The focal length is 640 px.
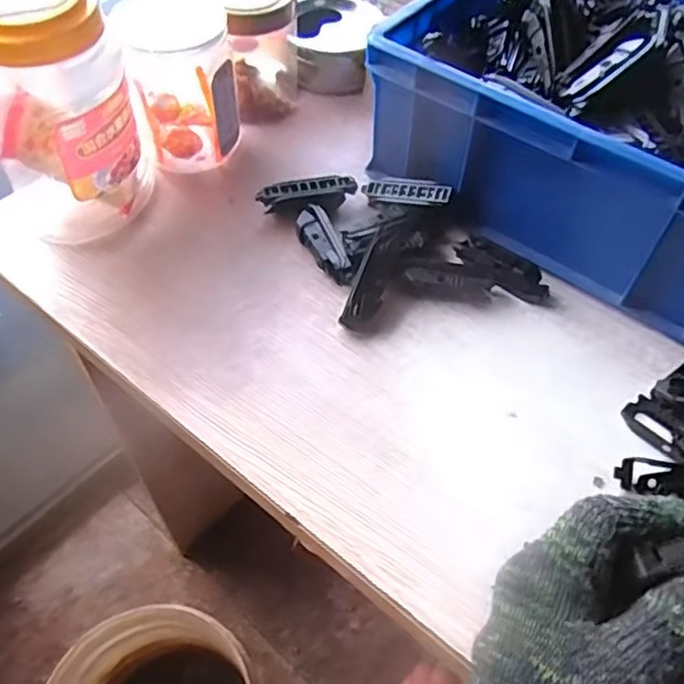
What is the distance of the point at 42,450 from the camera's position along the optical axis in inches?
46.50

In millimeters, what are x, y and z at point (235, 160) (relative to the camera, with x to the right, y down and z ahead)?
(-92, -158, 559)

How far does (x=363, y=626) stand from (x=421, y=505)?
30.85 inches

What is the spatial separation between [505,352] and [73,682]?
2.450ft

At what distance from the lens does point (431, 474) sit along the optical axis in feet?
1.314

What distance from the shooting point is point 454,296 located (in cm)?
47.5

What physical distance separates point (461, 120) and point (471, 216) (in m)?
0.081

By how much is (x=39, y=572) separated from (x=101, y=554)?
0.107m

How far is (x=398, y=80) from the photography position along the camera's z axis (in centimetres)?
45.9

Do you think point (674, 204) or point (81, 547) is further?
point (81, 547)

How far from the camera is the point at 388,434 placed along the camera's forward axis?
413mm

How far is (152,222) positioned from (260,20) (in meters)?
0.184

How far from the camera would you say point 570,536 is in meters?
0.291

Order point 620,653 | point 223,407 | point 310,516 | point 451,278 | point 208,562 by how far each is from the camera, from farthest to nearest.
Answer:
point 208,562
point 451,278
point 223,407
point 310,516
point 620,653

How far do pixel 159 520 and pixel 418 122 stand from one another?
2.972ft

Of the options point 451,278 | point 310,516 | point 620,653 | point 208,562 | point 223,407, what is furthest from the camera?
point 208,562

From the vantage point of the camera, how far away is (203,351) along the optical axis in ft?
1.476

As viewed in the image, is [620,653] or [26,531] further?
[26,531]

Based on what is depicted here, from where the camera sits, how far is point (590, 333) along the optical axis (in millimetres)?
464

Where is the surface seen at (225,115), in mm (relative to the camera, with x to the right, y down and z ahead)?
(-94, -183, 520)

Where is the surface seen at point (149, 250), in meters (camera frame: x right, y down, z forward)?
(-0.151, -0.072, 0.505)

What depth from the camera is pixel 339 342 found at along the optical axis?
1.487 ft
